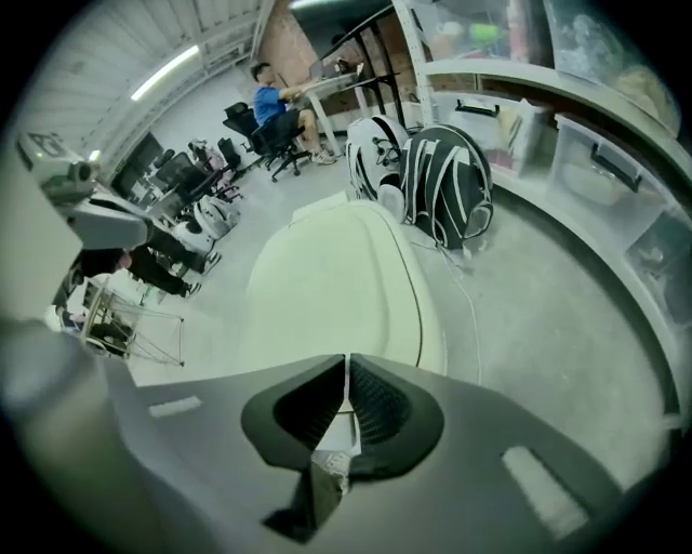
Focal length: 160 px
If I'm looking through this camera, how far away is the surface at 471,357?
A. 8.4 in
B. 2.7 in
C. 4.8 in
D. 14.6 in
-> D.
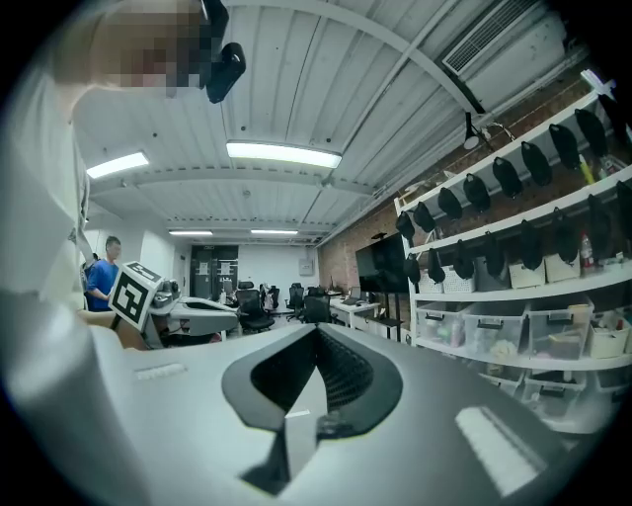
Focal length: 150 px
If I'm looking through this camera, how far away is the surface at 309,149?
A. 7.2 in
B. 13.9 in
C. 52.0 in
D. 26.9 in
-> C.
